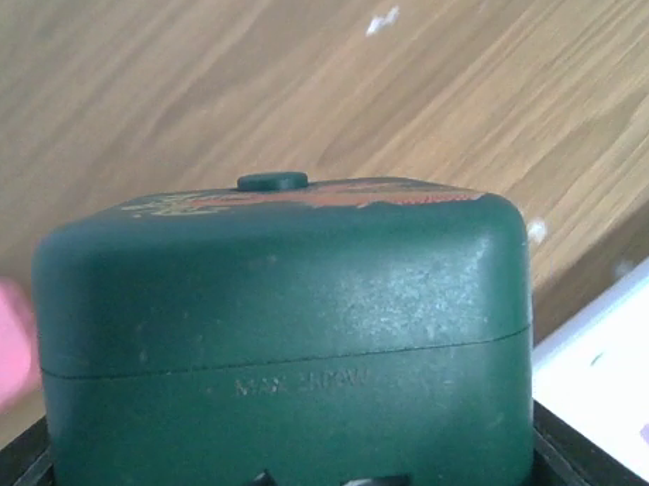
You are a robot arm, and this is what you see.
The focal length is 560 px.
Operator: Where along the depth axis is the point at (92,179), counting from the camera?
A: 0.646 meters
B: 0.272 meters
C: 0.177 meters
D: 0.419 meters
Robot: B
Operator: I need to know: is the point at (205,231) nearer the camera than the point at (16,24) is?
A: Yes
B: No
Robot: A
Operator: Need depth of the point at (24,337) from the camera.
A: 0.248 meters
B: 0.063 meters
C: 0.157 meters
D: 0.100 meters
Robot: A
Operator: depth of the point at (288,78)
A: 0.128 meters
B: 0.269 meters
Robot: B
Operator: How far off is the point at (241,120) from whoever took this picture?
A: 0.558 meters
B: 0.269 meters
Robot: B
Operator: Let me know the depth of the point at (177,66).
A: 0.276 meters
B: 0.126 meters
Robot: A
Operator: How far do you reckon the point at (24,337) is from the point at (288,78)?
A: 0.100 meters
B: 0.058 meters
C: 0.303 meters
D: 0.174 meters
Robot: D
